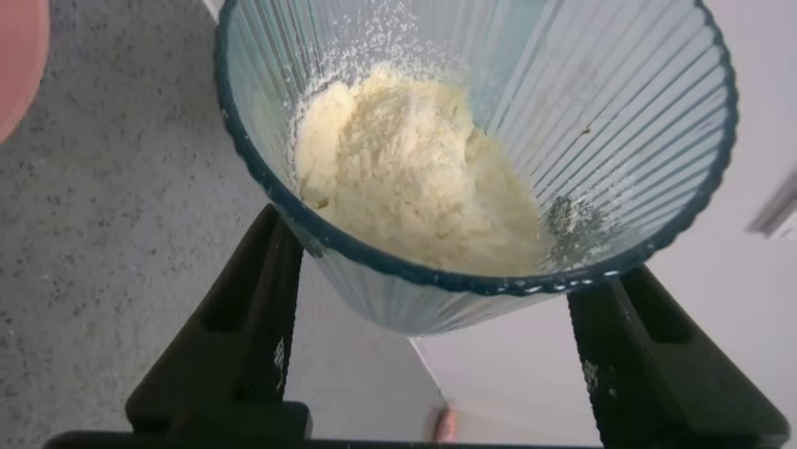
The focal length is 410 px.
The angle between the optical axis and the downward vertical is 69 degrees.
